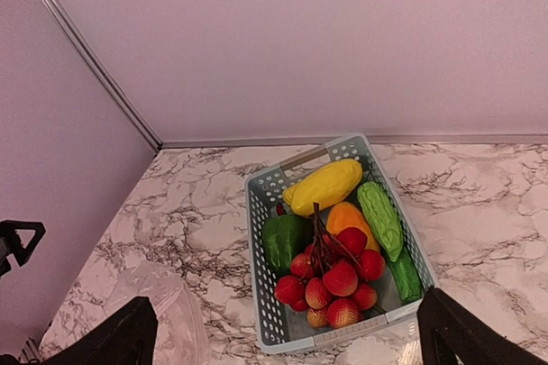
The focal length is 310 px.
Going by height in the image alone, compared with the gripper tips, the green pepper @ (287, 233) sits higher.
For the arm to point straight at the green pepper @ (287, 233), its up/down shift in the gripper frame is 7.6 in down.
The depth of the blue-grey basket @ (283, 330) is 14.5 in.
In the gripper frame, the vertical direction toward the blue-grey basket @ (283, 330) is down.
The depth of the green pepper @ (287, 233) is 16.5 in.
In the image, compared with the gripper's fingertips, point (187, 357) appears lower.
